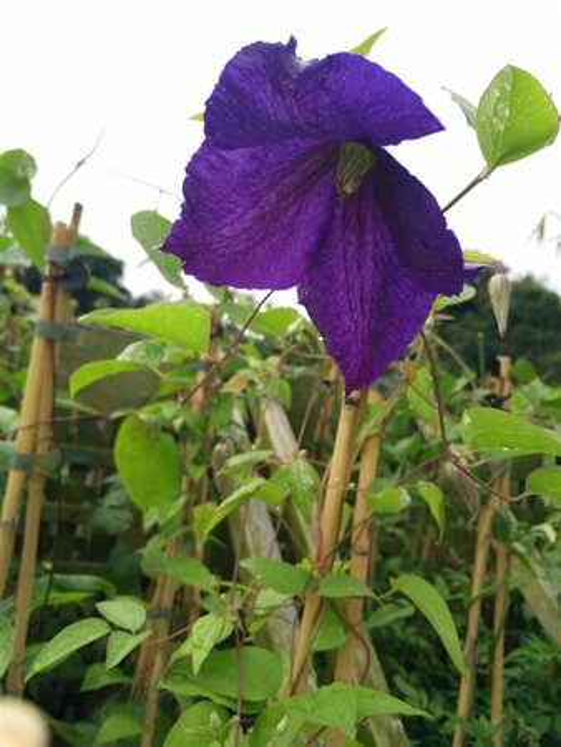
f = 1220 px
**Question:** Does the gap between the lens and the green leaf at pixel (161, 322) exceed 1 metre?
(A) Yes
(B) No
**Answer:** B

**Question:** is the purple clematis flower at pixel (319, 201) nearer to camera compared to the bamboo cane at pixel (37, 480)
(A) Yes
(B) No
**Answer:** A

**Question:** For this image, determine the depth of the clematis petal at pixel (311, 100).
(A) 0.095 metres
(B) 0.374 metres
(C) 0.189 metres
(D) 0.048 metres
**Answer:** B

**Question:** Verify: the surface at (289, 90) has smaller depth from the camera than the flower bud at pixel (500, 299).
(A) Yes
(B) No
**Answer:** A

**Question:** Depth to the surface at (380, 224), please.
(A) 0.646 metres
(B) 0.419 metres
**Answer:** B

